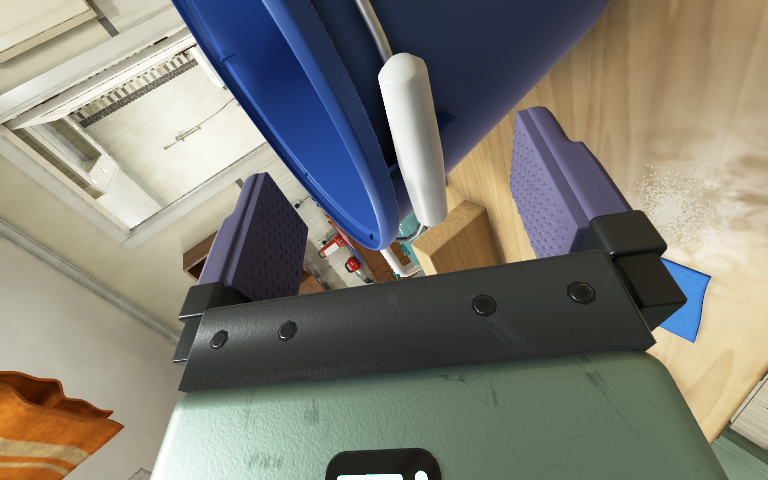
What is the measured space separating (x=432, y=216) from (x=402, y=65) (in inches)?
3.02

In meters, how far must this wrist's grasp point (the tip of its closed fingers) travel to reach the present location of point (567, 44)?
0.209

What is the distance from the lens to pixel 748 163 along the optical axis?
0.240m

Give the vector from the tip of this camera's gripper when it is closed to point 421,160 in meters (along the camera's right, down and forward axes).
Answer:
(0.012, -0.009, 0.003)

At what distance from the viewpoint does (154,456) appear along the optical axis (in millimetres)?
1758

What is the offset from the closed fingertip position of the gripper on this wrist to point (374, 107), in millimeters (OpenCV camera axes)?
(-8, -31, 2)

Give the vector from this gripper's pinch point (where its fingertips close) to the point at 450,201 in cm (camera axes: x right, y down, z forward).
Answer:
(14.4, -6.0, 55.6)

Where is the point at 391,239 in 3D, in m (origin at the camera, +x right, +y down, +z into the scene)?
(0.005, 0.000, 0.197)

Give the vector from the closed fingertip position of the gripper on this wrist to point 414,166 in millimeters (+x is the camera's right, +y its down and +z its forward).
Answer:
(9, -7, 6)

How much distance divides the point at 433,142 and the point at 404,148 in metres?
0.012

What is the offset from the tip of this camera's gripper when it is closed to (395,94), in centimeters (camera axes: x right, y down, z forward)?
(0.0, -2.7, -1.8)

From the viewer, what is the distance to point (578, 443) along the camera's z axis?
1.78 inches

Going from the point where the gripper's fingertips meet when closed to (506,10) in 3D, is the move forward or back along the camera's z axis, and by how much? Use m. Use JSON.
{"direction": "forward", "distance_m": 0.030}

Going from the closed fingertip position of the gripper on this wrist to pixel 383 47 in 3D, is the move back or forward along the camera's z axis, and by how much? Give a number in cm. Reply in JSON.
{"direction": "back", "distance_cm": 2.0}

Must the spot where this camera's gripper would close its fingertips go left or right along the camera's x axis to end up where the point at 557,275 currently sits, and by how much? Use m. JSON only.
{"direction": "right", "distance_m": 0.030}

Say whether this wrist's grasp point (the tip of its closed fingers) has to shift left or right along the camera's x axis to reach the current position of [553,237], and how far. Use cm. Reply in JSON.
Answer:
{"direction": "right", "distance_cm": 4.6}

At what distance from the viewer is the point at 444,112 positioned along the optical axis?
15.7cm

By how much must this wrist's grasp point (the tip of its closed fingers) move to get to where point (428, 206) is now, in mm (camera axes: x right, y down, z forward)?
(19, 8, 27)

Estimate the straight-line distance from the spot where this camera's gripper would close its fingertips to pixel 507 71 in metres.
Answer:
0.116
